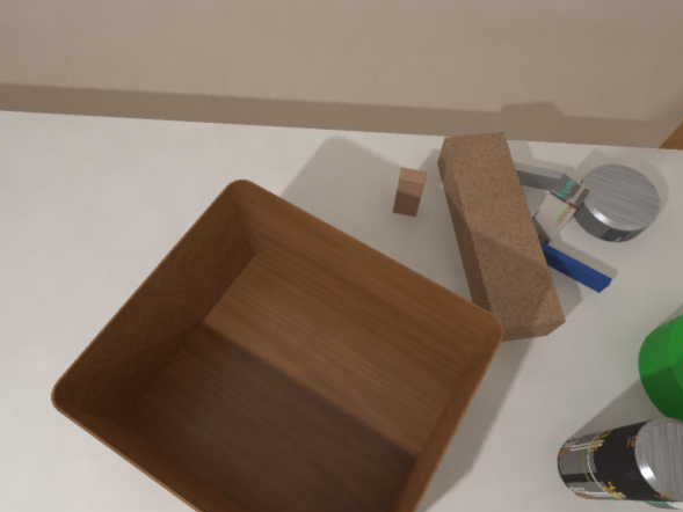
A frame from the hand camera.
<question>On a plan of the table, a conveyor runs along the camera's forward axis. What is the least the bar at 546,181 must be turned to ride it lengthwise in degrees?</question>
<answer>About 76 degrees.</answer>
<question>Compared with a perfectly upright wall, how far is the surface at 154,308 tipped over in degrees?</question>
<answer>About 0 degrees.</answer>
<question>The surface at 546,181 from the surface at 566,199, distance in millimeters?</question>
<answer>About 102 mm.</answer>
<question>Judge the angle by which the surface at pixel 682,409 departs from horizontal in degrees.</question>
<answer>About 90 degrees.</answer>
